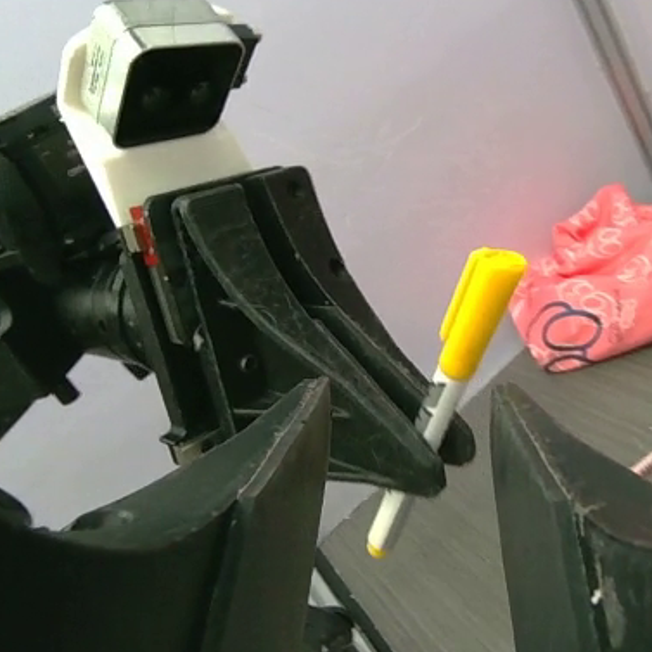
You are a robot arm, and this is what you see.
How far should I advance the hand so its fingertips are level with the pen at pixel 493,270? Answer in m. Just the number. 0.034
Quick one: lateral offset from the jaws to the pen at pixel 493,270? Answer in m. 0.021 right
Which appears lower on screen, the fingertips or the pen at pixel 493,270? the fingertips
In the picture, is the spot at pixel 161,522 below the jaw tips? yes
